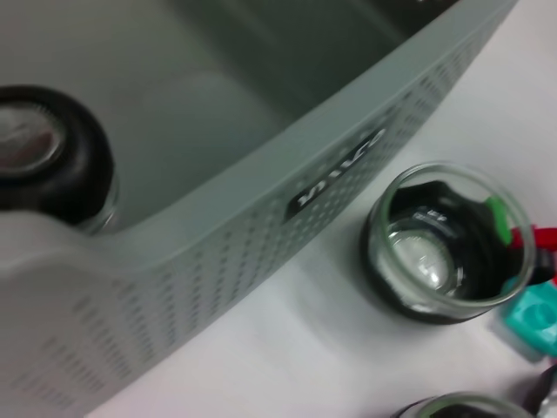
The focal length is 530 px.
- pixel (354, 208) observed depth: 29.5 cm.
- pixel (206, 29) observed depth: 33.2 cm.
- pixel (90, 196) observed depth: 23.8 cm.
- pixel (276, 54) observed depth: 33.2 cm.
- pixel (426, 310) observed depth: 24.6 cm.
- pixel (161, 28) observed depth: 32.7 cm.
